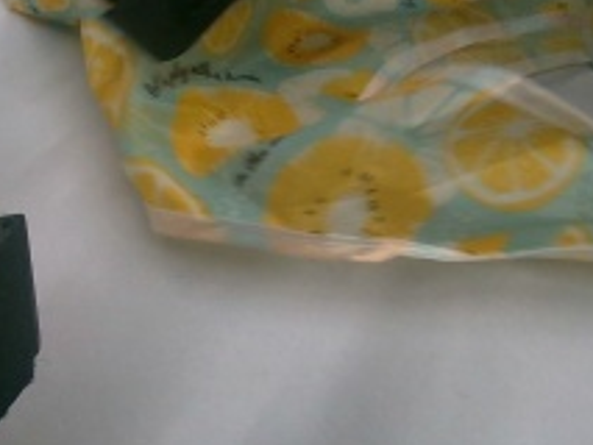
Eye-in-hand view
Query: How far away from the viewer does the bag @ <349, 165> sit? Answer in a sentence. If something is missing from the image, reply None.
Result: The photo places the bag @ <349, 165> at a depth of 21.7 cm.
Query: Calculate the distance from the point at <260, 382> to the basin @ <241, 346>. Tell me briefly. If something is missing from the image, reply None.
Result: None
